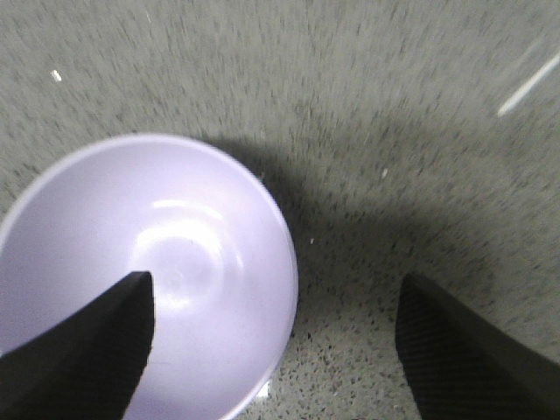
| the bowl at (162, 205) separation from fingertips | 0.131 m |
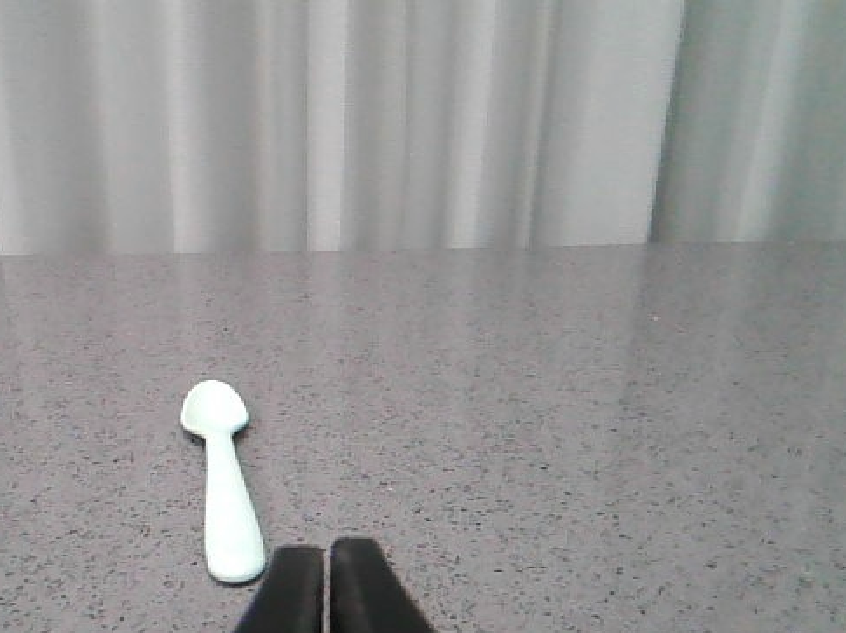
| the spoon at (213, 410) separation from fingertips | 0.309 m |
